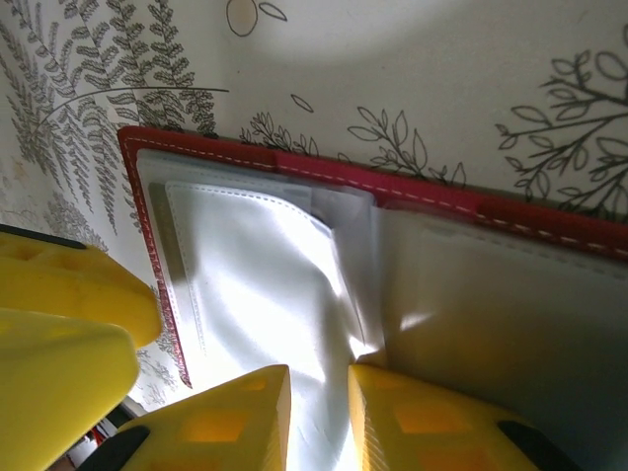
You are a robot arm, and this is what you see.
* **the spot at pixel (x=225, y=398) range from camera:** 0.07 metres
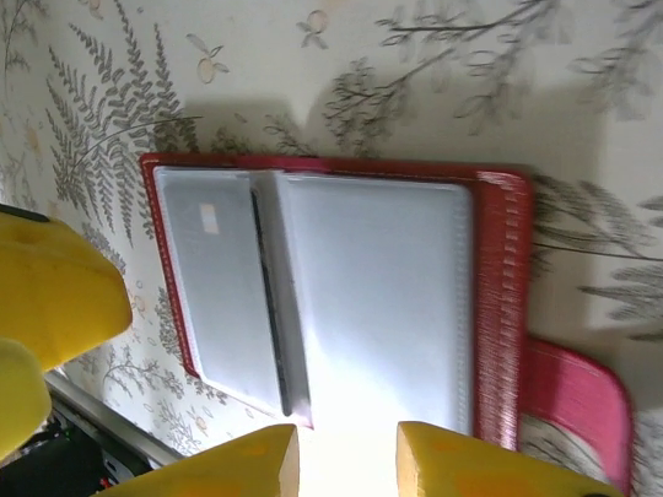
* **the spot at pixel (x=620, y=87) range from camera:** 0.09 metres
